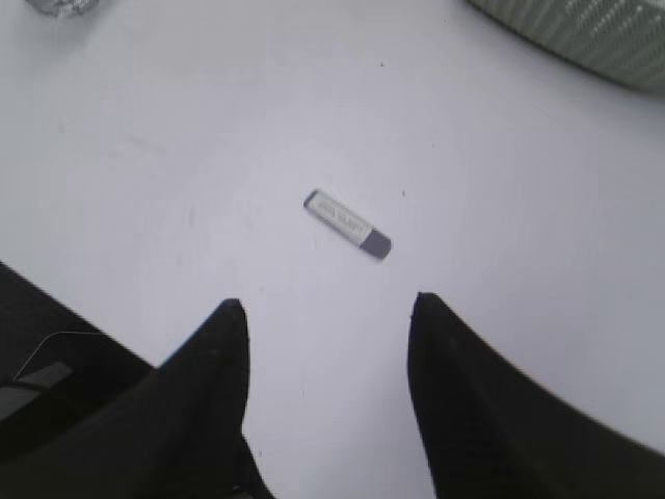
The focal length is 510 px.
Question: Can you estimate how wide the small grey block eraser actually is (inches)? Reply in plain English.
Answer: The small grey block eraser is roughly 0.7 in across.

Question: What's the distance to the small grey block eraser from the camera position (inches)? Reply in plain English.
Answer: From the viewpoint of this photo, the small grey block eraser is 13.1 in away.

